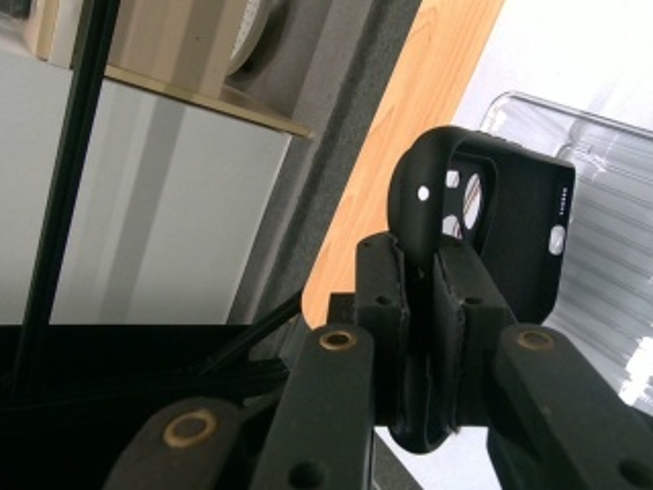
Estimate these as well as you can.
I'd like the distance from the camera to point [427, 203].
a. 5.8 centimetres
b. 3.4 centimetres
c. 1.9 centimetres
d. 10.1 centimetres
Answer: d. 10.1 centimetres
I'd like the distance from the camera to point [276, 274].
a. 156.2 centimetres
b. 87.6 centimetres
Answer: a. 156.2 centimetres
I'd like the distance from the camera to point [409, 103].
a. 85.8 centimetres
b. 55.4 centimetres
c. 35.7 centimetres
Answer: c. 35.7 centimetres
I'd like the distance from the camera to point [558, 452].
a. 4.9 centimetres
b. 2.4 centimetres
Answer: a. 4.9 centimetres
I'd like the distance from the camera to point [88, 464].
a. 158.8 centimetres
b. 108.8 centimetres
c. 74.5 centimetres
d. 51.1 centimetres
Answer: b. 108.8 centimetres
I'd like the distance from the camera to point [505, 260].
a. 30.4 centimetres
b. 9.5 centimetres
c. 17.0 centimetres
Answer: c. 17.0 centimetres
